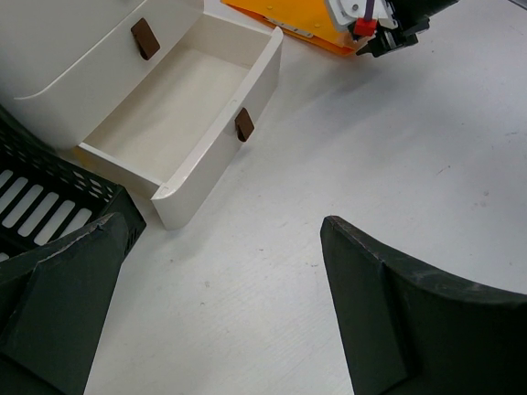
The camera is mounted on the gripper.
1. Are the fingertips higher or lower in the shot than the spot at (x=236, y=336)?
Higher.
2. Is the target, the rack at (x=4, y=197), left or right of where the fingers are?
Left.
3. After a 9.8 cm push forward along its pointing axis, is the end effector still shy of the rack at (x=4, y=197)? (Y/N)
Y.
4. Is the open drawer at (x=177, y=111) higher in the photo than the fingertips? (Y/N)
Y.
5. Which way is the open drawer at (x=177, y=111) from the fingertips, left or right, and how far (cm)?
Left by 7.2 cm.
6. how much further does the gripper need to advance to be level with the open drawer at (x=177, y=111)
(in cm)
29.2 cm.
